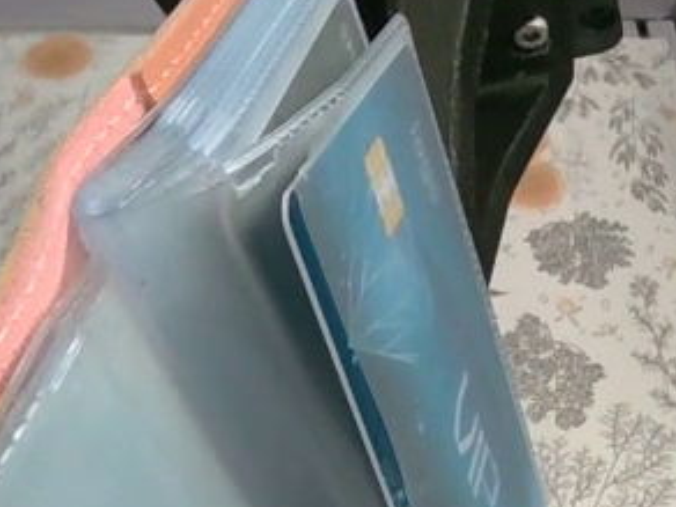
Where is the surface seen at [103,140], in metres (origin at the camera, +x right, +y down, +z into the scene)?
(-0.023, -0.011, 0.106)

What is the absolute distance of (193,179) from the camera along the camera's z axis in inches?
4.02

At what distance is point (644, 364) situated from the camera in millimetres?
528

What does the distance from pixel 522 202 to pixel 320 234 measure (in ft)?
1.708

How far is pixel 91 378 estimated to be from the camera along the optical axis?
9.7 cm

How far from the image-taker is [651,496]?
47.9 centimetres

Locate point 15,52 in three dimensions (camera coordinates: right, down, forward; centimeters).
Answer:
(-21.9, -13.9, 73.6)

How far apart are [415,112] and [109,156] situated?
44 mm

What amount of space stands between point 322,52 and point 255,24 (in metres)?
0.012

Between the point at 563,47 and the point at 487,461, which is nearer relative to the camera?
the point at 487,461

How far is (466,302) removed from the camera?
0.141 metres

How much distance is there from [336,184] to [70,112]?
61.4cm

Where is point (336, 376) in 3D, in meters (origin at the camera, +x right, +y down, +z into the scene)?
(0.000, 0.013, 0.111)

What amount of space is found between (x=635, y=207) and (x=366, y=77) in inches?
20.14

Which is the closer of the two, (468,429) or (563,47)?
(468,429)

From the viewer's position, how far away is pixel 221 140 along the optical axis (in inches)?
4.28

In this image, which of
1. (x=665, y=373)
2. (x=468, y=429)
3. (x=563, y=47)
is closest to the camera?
(x=468, y=429)

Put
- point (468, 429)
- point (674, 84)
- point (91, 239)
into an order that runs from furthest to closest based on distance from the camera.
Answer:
point (674, 84), point (468, 429), point (91, 239)

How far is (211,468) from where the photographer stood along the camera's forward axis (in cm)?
11.3

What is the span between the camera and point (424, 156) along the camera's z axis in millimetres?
133

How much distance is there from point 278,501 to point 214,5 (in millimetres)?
59

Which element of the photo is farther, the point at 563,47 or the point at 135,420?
the point at 563,47

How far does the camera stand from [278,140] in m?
0.111
